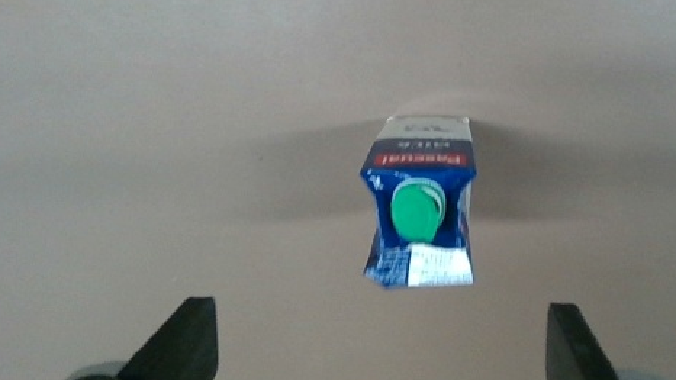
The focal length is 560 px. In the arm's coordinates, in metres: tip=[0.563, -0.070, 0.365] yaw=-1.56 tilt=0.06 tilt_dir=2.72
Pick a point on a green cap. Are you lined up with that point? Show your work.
Green cap: at (418, 202)
Going straight down, the gripper lands at: (407, 186)
Error right in the picture ≈ 0.007 m
Error up in the picture ≈ -0.008 m
Picture right, in the arm's axes = (cos(yaw), sin(yaw)) = (cos(-1.56), sin(-1.56)) = (0.011, -1.000)
Picture up, in the arm's axes = (-sin(yaw), cos(yaw)) = (1.000, 0.011)
Move = error right × picture right + error up × picture up = 0.007 × (0.011, -1.000) + (-0.008) × (1.000, 0.011) = (-0.008, -0.007) m
Target = tip + move = (0.563, -0.070) + (-0.008, -0.007) = (0.555, -0.077) m
Length of the move = √((-0.008)² + (-0.007)²) = 0.011 m
Lined up (within 0.02 m)? 0.011 < 0.02, so yes
